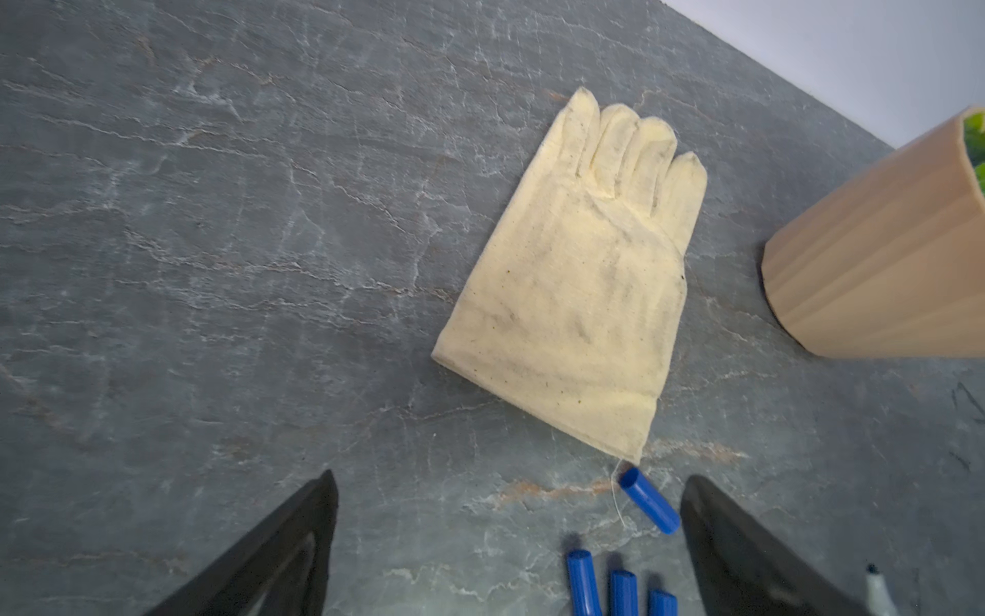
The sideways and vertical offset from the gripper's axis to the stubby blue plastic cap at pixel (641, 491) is 0.080 m right and 0.084 m down.
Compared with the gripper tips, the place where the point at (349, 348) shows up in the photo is higher.
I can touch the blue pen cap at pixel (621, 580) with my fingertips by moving 0.063 m right, 0.109 m down and 0.036 m forward.
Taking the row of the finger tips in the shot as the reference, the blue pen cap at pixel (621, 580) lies below it.
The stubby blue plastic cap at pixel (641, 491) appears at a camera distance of 0.191 m.
